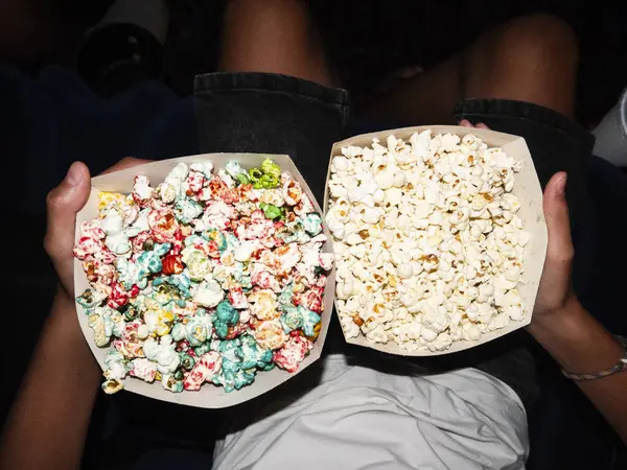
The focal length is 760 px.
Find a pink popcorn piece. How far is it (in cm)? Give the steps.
Pixel: (293, 353)
Endpoints: (278, 366), (308, 339)
Size in pixels = √((308 - 278)² + (366 - 339)²) = 40 px
Physical size ≈ 2.8 cm
Distance from the camera = focal length × physical size / size in pixels = 760 × 2.8 / 40 = 53.2 cm
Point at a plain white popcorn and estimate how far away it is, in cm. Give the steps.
Pixel: (426, 239)
Endpoints: (414, 135), (437, 350)
Size in pixels = √((437 - 414)² + (350 - 135)²) = 216 px
Physical size ≈ 15.1 cm
Distance from the camera = focal length × physical size / size in pixels = 760 × 15.1 / 216 = 53.1 cm
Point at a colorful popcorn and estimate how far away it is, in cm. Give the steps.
Pixel: (204, 276)
Endpoints: (87, 313), (325, 238)
Size in pixels = √((325 - 87)² + (313 - 238)²) = 250 px
Physical size ≈ 16.8 cm
Distance from the camera = focal length × physical size / size in pixels = 760 × 16.8 / 250 = 51.1 cm
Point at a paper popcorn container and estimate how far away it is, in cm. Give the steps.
Pixel: (208, 390)
Endpoints: (156, 162), (237, 402)
Size in pixels = √((237 - 156)² + (402 - 162)²) = 253 px
Physical size ≈ 17.8 cm
Distance from the camera = focal length × physical size / size in pixels = 760 × 17.8 / 253 = 53.5 cm
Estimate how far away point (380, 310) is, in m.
0.530
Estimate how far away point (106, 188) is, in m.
0.543
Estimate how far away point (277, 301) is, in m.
0.517
